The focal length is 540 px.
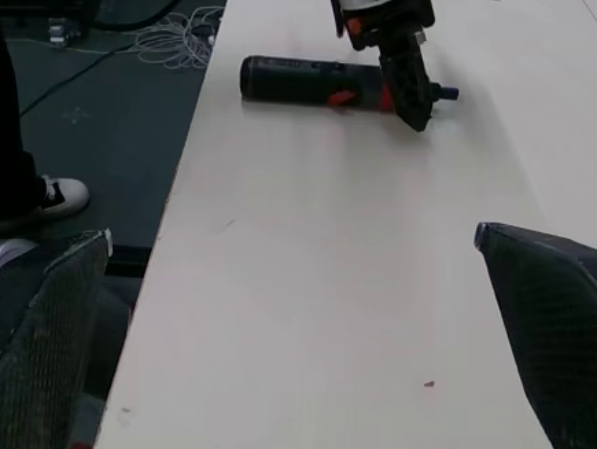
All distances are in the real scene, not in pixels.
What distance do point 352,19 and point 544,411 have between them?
13.26 inches

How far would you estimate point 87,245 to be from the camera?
8.9 cm

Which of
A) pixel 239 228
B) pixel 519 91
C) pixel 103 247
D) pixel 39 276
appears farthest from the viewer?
pixel 519 91

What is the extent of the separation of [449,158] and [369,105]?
73mm

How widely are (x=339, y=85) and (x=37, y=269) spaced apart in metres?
0.36

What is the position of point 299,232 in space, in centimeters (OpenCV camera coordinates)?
(0.0, 0.5, 34.5)

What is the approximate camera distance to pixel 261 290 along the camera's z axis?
0.32 metres

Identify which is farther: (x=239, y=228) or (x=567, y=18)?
(x=567, y=18)

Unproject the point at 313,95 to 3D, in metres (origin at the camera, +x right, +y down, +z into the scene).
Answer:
(0.011, -0.099, 0.415)

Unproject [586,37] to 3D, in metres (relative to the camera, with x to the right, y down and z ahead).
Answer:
(0.270, -0.176, 0.526)

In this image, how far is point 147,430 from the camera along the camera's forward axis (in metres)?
0.26

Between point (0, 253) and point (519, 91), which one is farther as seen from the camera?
point (519, 91)

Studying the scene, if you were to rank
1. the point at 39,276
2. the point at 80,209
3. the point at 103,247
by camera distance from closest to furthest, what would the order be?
the point at 39,276
the point at 103,247
the point at 80,209

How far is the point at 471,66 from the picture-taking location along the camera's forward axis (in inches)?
18.76

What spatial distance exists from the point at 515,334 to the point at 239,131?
12.96 inches

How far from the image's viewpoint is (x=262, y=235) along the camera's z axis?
0.34 metres

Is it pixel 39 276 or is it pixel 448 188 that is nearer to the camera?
pixel 39 276

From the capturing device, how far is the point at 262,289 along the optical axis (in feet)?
1.03

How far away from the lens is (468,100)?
0.45 meters

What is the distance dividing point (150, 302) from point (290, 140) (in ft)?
0.54

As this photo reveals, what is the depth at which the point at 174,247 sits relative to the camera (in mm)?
327

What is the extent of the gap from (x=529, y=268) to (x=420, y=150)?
325mm

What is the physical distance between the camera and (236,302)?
12.11 inches
